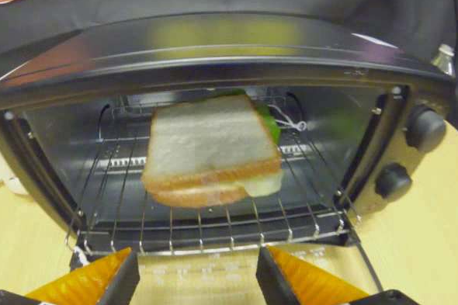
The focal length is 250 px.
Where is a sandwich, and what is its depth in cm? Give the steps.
Position in the image: (213, 159)
Endpoints: (145, 164), (276, 140)
Size in the image = √((276 - 145)² + (164 - 140)²) = 133 px
Physical size ≈ 9.8 cm
Depth = focal length · physical size / size in the image = 250 · 9.8 / 133 = 18.4 cm
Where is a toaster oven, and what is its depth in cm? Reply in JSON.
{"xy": [359, 101], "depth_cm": 15.8}
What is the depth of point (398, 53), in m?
0.139
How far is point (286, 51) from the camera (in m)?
0.112
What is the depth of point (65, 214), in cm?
18.1
